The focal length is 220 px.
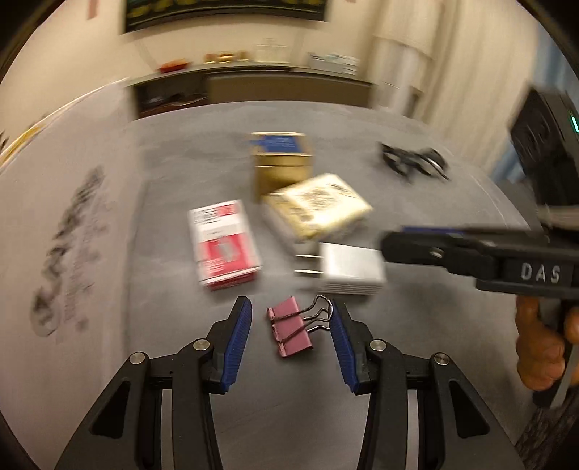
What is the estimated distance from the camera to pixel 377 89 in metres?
1.30

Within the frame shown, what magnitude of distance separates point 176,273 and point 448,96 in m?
1.97

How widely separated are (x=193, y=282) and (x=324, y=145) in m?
0.25

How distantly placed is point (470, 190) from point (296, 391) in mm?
418

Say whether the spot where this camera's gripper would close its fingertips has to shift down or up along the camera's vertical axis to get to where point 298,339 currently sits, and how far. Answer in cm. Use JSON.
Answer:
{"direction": "down", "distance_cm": 2.0}

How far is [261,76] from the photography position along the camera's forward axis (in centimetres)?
104.1

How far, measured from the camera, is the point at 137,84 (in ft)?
2.65

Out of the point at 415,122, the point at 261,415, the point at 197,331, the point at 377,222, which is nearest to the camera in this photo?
the point at 261,415

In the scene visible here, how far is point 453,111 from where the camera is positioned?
3.605ft

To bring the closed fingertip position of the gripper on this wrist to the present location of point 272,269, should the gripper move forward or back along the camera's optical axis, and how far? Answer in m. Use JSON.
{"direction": "forward", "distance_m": 0.027}

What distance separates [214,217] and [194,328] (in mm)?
82

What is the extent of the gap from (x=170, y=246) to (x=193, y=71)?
52.98 inches

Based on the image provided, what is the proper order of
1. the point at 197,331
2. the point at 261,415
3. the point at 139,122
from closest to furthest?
the point at 261,415 → the point at 197,331 → the point at 139,122

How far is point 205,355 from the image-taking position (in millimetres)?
70

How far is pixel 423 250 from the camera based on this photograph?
0.10m

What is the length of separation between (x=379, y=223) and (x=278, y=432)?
191 millimetres

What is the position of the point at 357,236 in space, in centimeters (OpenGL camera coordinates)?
(6.0, 0.7, -18.8)

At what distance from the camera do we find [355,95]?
130.6cm

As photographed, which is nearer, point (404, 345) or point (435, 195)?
point (404, 345)

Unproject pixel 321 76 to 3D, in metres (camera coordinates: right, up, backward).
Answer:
(0.213, 1.116, -1.157)

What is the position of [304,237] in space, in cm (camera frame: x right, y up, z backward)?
(1.0, 0.5, -14.9)

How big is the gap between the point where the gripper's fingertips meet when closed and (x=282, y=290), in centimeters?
1.8

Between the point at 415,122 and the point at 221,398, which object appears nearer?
the point at 221,398

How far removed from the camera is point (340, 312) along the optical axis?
0.330 feet

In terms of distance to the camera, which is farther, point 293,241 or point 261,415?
point 293,241

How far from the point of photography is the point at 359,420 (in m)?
0.10

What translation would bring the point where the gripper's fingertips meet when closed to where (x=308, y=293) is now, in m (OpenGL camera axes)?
(0.014, 0.001, -0.019)
